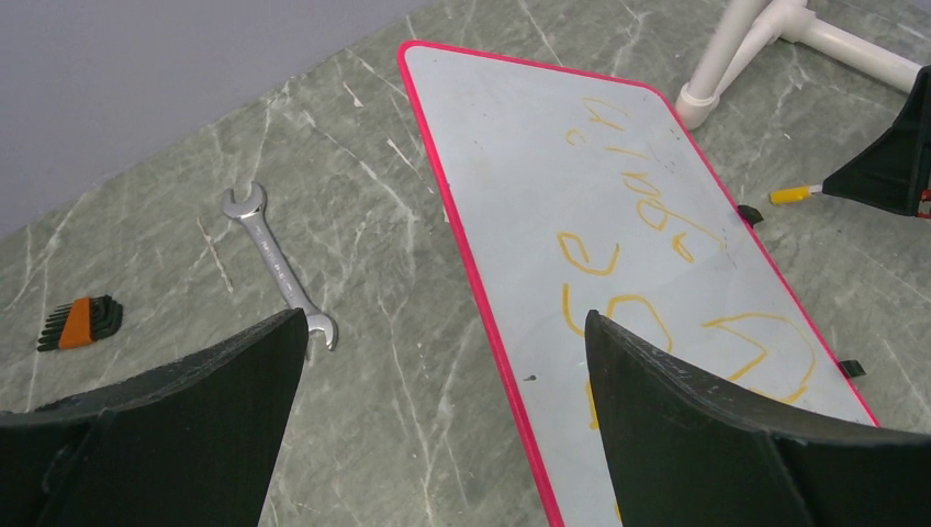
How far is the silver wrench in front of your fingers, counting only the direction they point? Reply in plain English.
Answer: 28.1 cm from the fingertips.
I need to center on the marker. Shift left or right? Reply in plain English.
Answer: The marker? right.
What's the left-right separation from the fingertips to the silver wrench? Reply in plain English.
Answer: It's 22.9 cm to the left.
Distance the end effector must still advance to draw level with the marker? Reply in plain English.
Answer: I'd say 25.4 cm.
